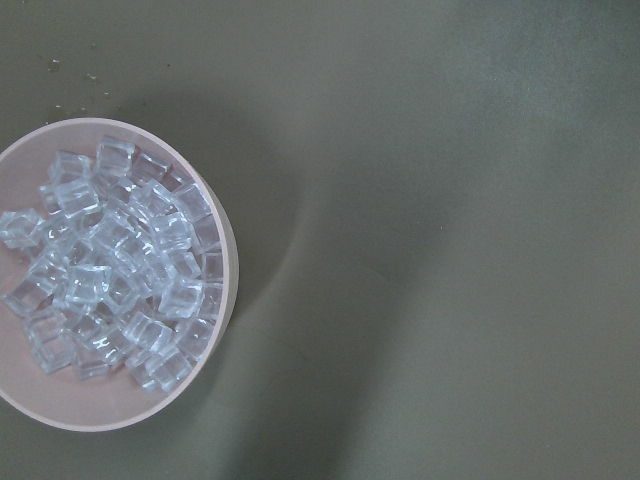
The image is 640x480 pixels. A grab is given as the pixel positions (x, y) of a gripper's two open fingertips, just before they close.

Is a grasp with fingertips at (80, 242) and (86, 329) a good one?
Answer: Yes

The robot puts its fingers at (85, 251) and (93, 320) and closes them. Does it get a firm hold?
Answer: Yes

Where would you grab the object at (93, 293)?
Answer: [[87, 247], [87, 325]]

